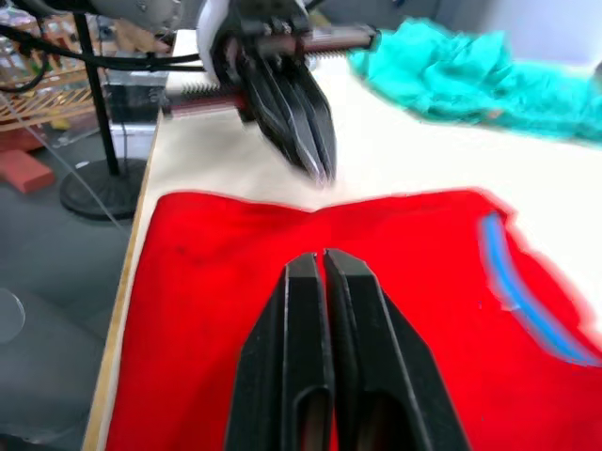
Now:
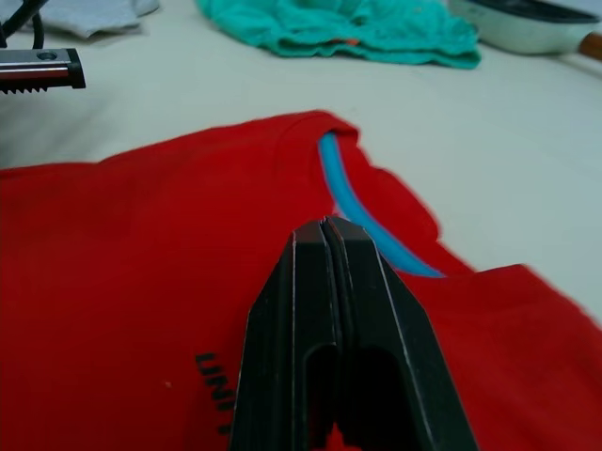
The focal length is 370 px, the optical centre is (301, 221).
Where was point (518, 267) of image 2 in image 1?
out of view
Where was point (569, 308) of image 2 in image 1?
out of view
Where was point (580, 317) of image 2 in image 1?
out of view
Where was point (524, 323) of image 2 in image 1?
out of view
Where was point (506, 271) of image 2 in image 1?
out of view
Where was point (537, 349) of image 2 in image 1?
out of view
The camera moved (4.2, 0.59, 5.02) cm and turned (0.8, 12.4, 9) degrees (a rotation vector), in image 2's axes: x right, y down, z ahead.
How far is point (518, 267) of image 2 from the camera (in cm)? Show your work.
Match in image 1: out of view, so can't triangulate
Depth ≈ 14.5 cm
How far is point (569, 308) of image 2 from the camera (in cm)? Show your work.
Match in image 1: out of view, so can't triangulate
Depth ≈ 12.9 cm
